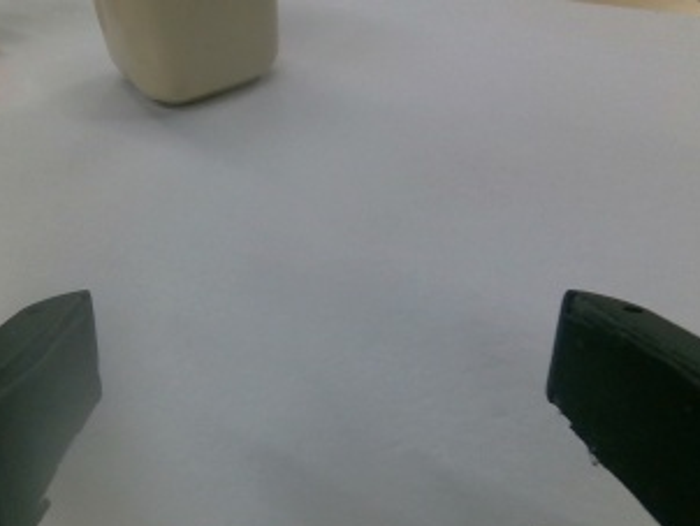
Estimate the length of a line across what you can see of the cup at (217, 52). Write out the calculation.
Actual span ~ 8.9 cm
Edges: (110, 52), (276, 52)
Span in pixels = 276 - 110 = 166 px
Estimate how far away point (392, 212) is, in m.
0.19
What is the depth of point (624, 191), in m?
0.19
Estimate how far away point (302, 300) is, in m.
0.17
